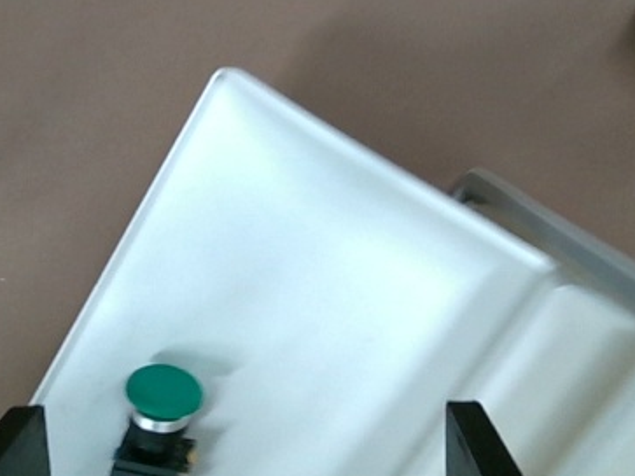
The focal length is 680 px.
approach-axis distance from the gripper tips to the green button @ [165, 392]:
0.149 meters
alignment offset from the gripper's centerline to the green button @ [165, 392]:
0.047 meters to the left, 0.064 meters down
